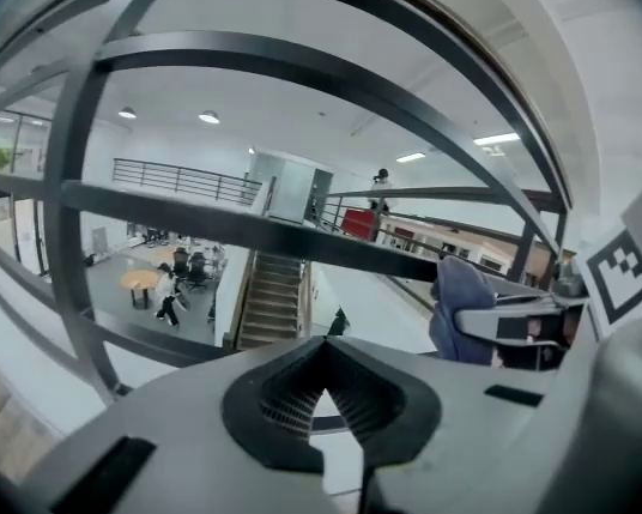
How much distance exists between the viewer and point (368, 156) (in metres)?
5.914

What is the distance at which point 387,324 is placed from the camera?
130.3cm

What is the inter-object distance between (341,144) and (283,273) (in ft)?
15.679

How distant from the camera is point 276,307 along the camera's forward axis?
4108 millimetres

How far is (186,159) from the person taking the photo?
491.9 centimetres

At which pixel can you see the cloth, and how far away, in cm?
(461, 307), 16.8 cm

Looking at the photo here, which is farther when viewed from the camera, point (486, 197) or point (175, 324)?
point (175, 324)

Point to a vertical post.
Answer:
[65,237]

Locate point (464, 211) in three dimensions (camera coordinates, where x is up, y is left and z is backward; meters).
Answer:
(1.242, -4.043, -4.214)

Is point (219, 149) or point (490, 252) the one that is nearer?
point (490, 252)

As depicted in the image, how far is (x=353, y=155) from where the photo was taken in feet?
19.086

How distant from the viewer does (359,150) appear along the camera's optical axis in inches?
227.83

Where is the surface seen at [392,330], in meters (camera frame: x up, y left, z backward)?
(-0.541, -0.518, -1.234)

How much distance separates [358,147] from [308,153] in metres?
1.850

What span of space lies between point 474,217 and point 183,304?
8287 millimetres

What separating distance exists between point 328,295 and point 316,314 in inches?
29.17

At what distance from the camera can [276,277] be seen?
15.080ft

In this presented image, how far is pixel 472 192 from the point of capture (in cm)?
80.8

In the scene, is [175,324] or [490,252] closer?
[490,252]
